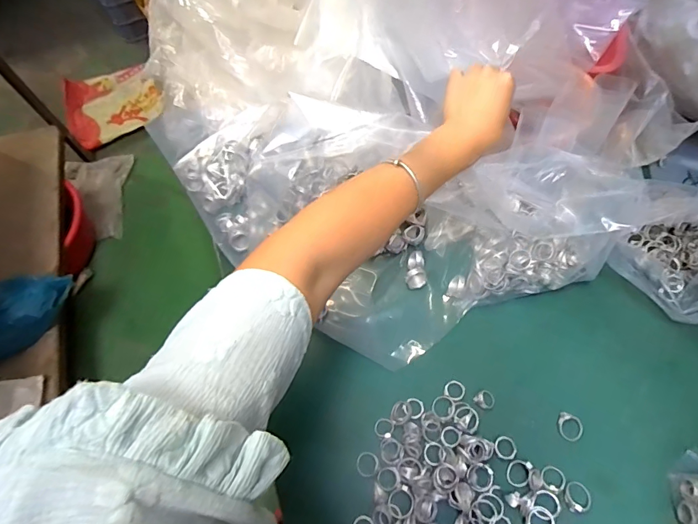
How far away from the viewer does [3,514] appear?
0.501 ft

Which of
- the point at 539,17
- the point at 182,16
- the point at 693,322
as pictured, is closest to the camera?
the point at 693,322

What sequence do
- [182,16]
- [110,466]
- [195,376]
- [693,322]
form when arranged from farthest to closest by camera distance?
[182,16] > [693,322] > [195,376] > [110,466]

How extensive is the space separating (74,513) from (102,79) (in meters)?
2.03

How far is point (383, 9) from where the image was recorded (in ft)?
1.87

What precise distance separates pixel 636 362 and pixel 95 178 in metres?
1.69

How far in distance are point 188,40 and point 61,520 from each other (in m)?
0.72

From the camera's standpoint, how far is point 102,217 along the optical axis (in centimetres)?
148.9

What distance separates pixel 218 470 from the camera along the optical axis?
20.0 cm

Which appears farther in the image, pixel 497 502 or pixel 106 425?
pixel 497 502

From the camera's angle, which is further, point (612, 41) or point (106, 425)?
point (612, 41)

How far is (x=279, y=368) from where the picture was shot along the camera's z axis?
0.26 metres

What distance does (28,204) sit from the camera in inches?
50.74

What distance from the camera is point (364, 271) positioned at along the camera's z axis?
54.2 centimetres

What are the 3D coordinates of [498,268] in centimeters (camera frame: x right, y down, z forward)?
(17.6, 0.8, 47.7)

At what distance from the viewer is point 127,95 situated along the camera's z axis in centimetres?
172.5

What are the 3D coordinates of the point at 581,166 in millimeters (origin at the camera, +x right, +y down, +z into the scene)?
(250, -102, 431)

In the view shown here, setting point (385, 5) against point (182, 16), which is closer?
point (385, 5)

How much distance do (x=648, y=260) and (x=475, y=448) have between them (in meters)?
0.31

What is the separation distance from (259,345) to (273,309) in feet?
0.09

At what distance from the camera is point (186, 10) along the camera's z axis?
0.68m

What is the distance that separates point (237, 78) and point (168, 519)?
25.05 inches

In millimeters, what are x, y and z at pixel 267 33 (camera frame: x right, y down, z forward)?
(-120, -345, 644)
